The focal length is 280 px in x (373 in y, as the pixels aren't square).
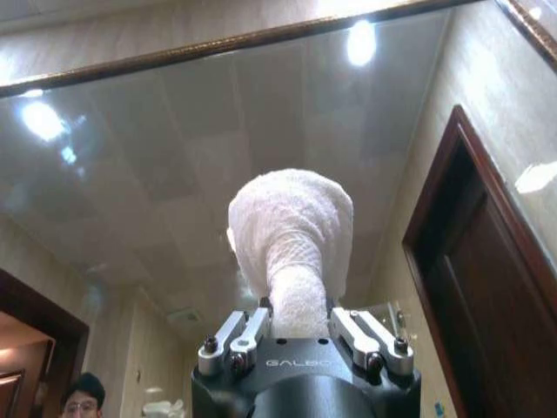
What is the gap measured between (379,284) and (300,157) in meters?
1.32

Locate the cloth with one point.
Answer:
(291, 231)

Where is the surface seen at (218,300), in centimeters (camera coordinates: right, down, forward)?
(-50.8, 54.5, 230.9)

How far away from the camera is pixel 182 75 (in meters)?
1.14

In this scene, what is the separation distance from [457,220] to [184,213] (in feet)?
4.71

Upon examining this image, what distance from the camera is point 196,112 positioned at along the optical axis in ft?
4.08

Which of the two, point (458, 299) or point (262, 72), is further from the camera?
point (458, 299)

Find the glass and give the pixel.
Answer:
(157,149)

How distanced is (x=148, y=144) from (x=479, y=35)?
1.38 meters

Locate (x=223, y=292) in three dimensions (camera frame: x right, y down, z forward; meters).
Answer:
(-0.456, 0.474, 2.227)

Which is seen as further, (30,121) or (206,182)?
(206,182)

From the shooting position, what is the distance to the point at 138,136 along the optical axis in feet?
4.17

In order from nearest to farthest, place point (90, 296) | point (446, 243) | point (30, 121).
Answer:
1. point (30, 121)
2. point (446, 243)
3. point (90, 296)

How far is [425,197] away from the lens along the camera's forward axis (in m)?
1.47

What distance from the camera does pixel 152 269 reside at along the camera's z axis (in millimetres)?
1920

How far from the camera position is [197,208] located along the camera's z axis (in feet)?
5.31

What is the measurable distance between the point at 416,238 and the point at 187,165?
128.7 cm

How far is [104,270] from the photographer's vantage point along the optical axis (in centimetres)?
183.7

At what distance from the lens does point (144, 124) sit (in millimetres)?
1242
